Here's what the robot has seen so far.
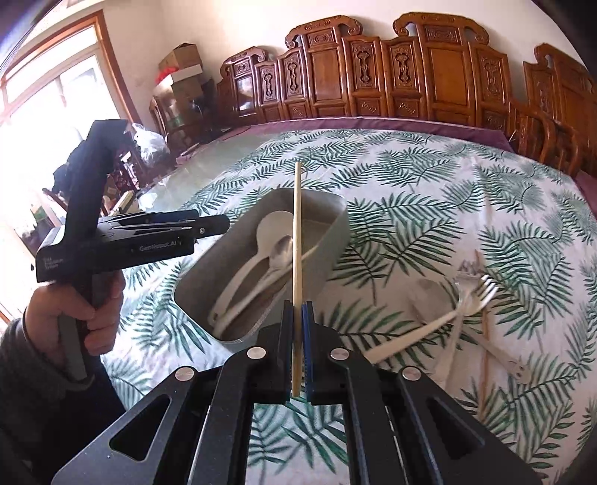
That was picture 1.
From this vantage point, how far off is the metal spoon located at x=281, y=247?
Close to 27.1 cm.
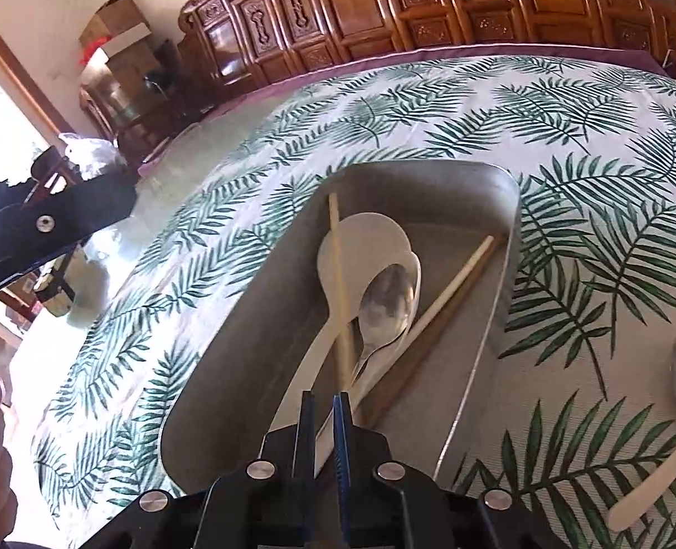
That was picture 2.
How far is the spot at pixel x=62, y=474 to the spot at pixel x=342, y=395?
The distance is about 31.8 cm.
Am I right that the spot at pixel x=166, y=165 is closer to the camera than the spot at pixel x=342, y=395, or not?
no
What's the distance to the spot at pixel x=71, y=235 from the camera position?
It's about 8.3 cm away.
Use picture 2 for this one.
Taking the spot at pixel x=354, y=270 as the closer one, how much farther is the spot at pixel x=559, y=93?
That's about 10.7 cm.
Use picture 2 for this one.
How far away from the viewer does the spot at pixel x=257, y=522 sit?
About 5.9 cm.
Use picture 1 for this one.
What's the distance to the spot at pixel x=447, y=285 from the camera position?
20.0 cm from the camera.
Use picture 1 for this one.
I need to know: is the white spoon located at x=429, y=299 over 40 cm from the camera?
no
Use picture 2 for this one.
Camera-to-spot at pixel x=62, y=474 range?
About 20.6 cm.
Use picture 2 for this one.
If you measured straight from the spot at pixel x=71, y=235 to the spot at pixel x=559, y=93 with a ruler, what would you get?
Around 45.2 cm, point to point.
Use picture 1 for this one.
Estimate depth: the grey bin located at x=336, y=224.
That's 23.2 cm.
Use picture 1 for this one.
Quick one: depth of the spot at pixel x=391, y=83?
Approximately 87.7 cm.
